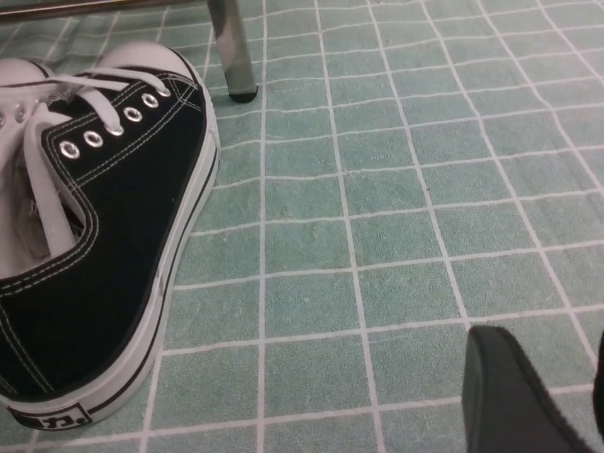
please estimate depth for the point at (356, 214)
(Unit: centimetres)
About 32.3 cm
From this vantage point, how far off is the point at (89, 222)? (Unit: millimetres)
About 256 mm
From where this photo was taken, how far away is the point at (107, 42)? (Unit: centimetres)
About 52.8 cm
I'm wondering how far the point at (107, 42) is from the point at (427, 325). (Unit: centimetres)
About 41.2 cm
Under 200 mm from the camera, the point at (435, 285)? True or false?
False
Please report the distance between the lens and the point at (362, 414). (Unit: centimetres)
About 23.4 cm
